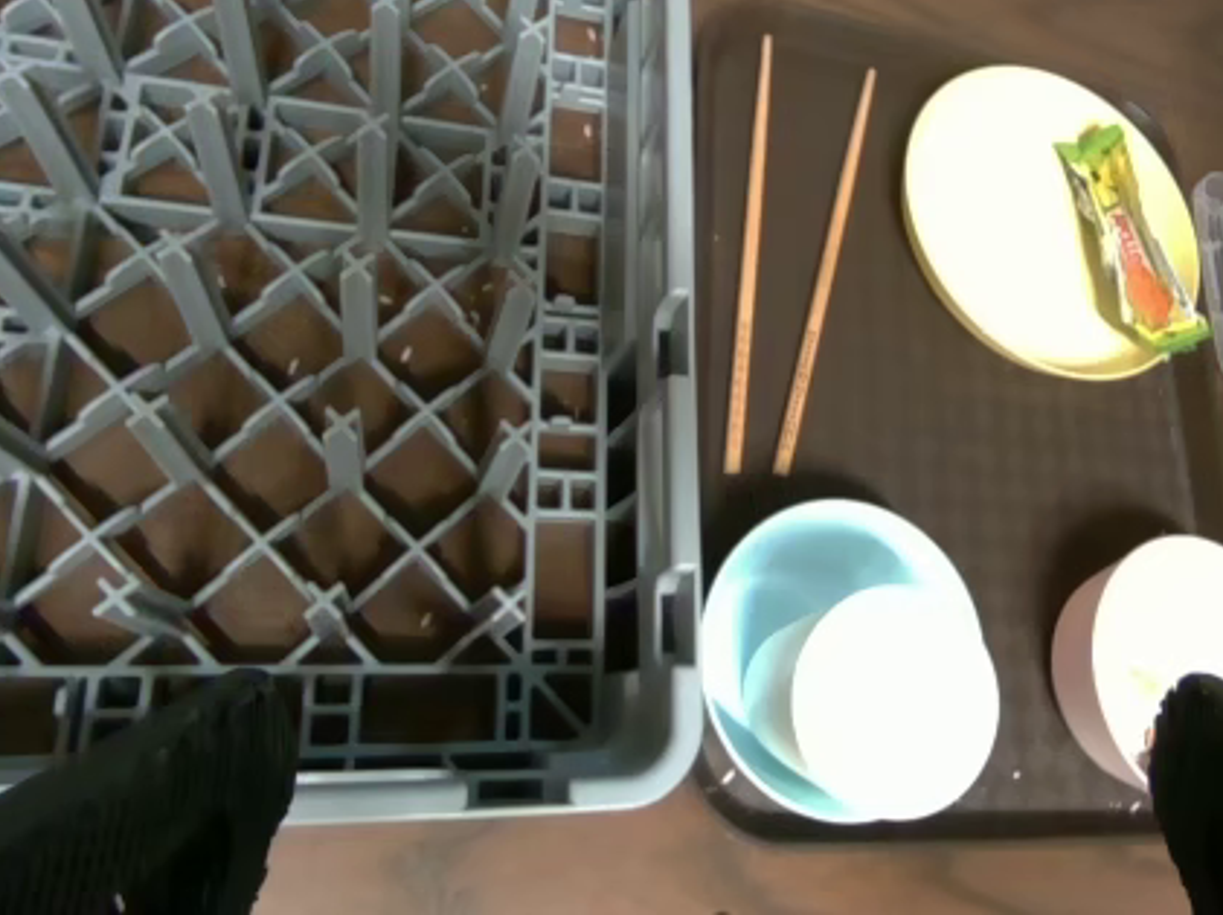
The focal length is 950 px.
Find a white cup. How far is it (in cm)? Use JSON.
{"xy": [867, 684], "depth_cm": 31.7}
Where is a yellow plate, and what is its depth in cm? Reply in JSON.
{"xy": [989, 216], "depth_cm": 50.8}
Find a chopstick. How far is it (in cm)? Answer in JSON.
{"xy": [855, 146], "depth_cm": 49.6}
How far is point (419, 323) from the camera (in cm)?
38.7
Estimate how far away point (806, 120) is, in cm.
49.2
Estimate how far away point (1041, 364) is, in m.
0.483
